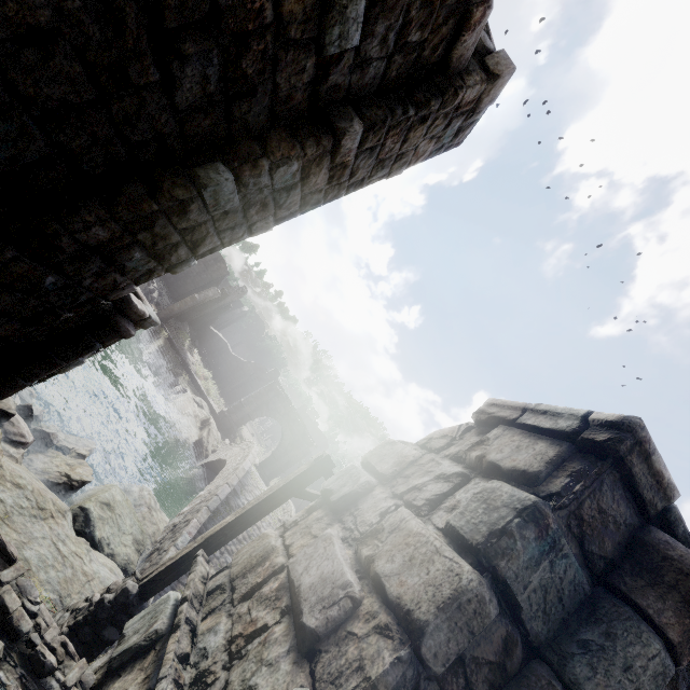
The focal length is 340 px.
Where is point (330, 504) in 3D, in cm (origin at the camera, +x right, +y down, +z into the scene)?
(-17, 181, 393)

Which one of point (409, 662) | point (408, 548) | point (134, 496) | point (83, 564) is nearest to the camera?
point (409, 662)

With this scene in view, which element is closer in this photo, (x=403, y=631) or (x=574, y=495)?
(x=403, y=631)

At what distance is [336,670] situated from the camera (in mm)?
2084

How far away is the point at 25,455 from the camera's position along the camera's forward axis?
8492 mm

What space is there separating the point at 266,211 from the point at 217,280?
41.2 meters

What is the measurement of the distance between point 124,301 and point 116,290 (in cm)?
140

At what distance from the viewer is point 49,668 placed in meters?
2.99

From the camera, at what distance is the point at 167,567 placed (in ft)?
18.0

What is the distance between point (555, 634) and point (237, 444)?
21.0m

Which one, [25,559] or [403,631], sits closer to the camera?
[403,631]

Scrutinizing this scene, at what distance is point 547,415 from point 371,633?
2.24m

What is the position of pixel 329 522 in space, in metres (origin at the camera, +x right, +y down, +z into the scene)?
(-0.17, 1.89, 3.67)

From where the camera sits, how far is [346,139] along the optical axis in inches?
138

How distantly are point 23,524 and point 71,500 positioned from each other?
3.66m

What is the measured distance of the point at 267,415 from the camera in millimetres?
31797

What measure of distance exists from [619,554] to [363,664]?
6.21ft

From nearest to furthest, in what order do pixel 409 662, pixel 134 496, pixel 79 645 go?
pixel 409 662 → pixel 79 645 → pixel 134 496

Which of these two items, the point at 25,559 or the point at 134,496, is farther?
the point at 134,496

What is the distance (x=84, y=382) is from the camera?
16203mm

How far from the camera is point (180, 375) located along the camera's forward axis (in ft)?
92.6

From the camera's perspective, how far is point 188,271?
135ft

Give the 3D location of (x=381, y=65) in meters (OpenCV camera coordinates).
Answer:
(0.35, -2.68, 3.30)
